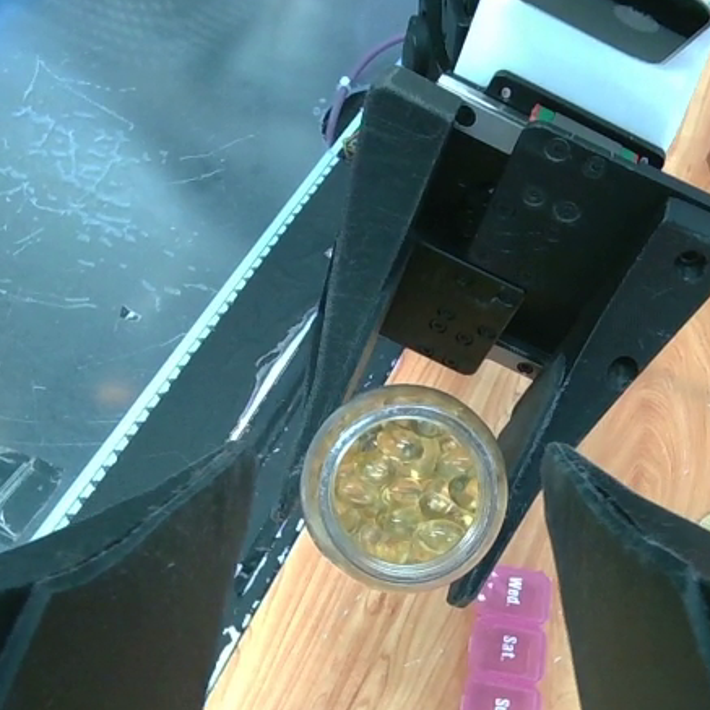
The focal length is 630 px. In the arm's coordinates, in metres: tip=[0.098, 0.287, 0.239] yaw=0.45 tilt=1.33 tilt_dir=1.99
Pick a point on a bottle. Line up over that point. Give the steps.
Bottle: at (405, 483)
Going straight down, the gripper lands at: (396, 460)
Gap right in the image: about 0.001 m
Gap up in the image: about -0.006 m
Image right, in the arm's axes = (cos(yaw), sin(yaw)) = (cos(0.45), sin(0.45)) = (0.900, 0.435)
Image up, in the arm's axes = (-sin(yaw), cos(yaw)) = (-0.435, 0.900)
Move = gap right * image right + gap up * image up = 0.001 * (0.900, 0.435) + (-0.006) * (-0.435, 0.900) = (0.004, -0.005) m
Target = tip + move = (0.098, 0.287) + (0.004, -0.005) = (0.102, 0.282) m
Length of the move = sqrt(0.004^2 + (-0.005)^2) = 0.006 m
Lined up before the move (within 0.02 m)? 0.006 < 0.02, so yes
